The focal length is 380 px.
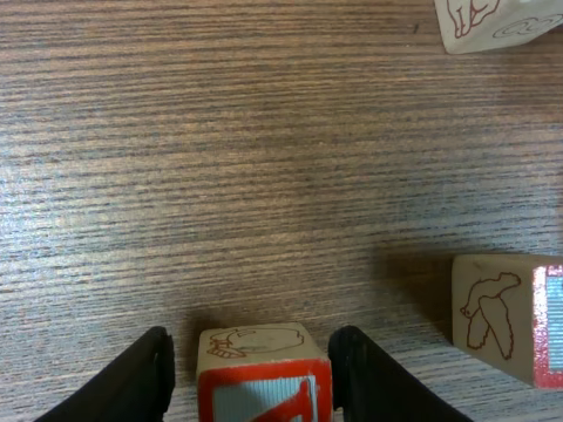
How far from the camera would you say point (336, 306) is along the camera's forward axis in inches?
4.66

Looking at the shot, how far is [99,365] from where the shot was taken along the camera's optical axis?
4.15 inches

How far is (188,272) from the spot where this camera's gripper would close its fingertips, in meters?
0.031

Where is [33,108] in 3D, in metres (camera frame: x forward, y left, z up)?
(0.105, 0.071, 0.030)

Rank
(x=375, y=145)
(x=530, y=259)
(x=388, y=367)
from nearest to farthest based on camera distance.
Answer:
(x=388, y=367)
(x=530, y=259)
(x=375, y=145)

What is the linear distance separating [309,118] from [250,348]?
2.74 inches

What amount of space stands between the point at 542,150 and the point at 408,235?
5.6cm

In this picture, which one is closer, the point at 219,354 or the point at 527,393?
the point at 219,354

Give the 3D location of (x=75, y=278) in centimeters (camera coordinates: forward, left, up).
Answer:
(10.5, 5.9, -1.9)

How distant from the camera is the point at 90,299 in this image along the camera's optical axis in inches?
4.16

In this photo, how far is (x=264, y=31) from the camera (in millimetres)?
117

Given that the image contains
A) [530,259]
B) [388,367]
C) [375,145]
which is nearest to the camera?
[388,367]

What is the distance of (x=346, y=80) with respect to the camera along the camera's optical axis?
12.2 centimetres

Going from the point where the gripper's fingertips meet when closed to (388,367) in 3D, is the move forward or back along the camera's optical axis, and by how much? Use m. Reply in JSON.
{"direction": "back", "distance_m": 0.023}

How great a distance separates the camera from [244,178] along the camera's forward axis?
11.5 centimetres

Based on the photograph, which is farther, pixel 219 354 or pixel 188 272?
pixel 188 272

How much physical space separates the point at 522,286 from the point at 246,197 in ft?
0.248

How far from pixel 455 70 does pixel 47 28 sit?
127mm

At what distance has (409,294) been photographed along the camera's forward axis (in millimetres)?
123

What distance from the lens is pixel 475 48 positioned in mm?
126

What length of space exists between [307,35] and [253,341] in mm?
93

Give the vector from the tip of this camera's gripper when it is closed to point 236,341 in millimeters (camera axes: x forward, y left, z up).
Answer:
(2, 5, 0)

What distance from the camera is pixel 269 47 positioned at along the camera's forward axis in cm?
11.8

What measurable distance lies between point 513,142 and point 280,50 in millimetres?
83

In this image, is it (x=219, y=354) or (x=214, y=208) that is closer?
(x=219, y=354)

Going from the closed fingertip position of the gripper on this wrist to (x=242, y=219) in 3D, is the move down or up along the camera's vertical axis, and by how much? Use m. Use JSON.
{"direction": "up", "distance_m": 0.031}

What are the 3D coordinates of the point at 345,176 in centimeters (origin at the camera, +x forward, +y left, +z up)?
(12.1, -2.0, 1.1)
